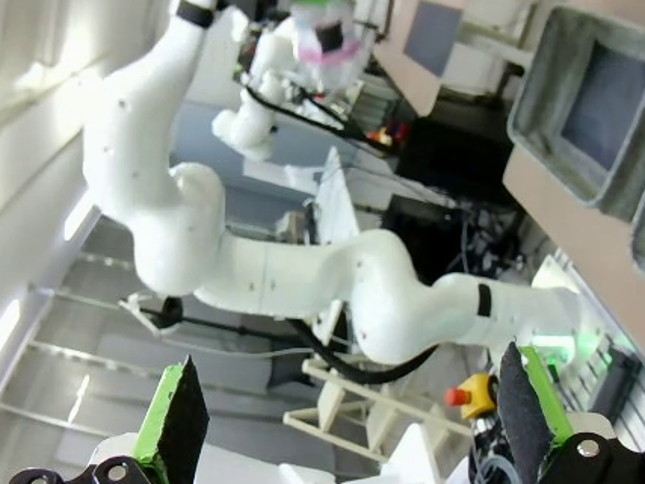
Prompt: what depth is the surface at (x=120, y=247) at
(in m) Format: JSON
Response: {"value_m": 4.61}

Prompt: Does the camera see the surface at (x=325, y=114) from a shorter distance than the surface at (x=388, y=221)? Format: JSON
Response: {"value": true}

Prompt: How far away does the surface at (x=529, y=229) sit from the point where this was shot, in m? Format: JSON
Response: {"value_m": 2.39}

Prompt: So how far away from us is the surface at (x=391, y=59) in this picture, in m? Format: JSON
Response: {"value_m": 2.34}

